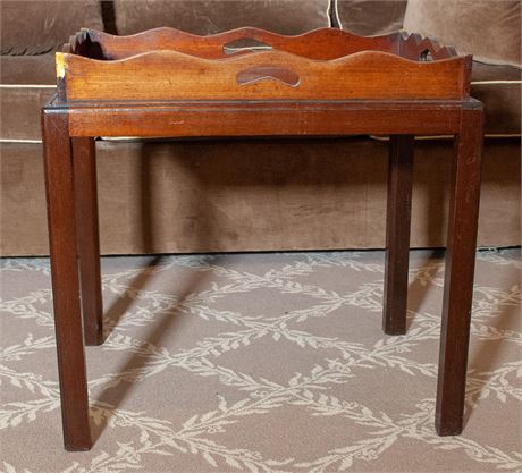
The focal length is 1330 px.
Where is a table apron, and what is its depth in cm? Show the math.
Location: (261, 120)
Edge pixels: (70, 124), (459, 120)
Size in pixels = √((459 - 70)² + (124 - 120)²) = 389 px
True size ≈ 54.4 cm
Distance = focal length · true size / size in pixels = 1330 · 54.4 / 389 = 186.0 cm
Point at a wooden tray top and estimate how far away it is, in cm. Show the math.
Location: (260, 68)
Edge pixels: (59, 65), (468, 68)
Size in pixels = √((468 - 59)² + (68 - 65)²) = 409 px
True size ≈ 57.6 cm
Distance = focal length · true size / size in pixels = 1330 · 57.6 / 409 = 187.3 cm
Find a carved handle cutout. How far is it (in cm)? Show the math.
Location: (268, 75)
Edge pixels: (237, 74), (299, 76)
Size in pixels = √((299 - 237)² + (76 - 74)²) = 62 px
True size ≈ 10.2 cm
Distance = focal length · true size / size in pixels = 1330 · 10.2 / 62 = 218.8 cm
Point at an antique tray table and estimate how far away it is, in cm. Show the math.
Location: (274, 109)
Edge pixels: (45, 163), (478, 150)
Size in pixels = √((478 - 45)² + (163 - 150)²) = 433 px
True size ≈ 61.1 cm
Distance = focal length · true size / size in pixels = 1330 · 61.1 / 433 = 187.7 cm
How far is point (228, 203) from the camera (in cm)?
276.2
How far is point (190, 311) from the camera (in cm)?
251.7
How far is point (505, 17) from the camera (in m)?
2.775
